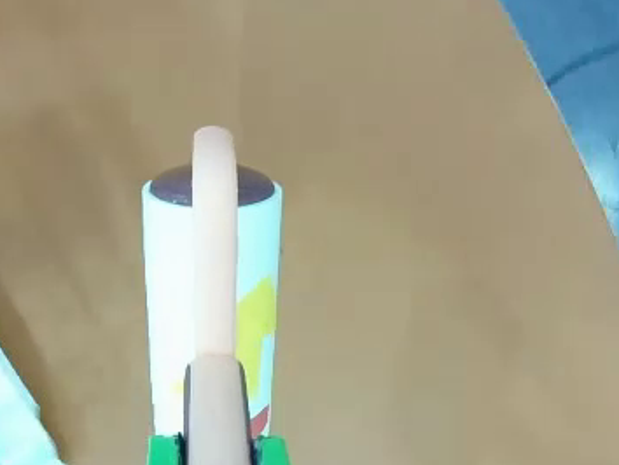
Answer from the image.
Q1. Next, the distance between the surface at (30, 23) and the surface at (70, 109). Give it in centimeters. Leave out the unit.
A1. 6.9

Q2. From where the camera is, is the lint roller @ (212, 284) the more distant one compared to the surface at (30, 23)? Yes or no?
A2. no

Q3. How far does the surface at (70, 109) lie from the point of view of this shot, in centimeters? Leave out the unit.
A3. 39.4

Q4. how far is it the surface at (425, 340) to the lint roller @ (212, 284)
Give it in centimeters. Leave out the unit.
A4. 25.5

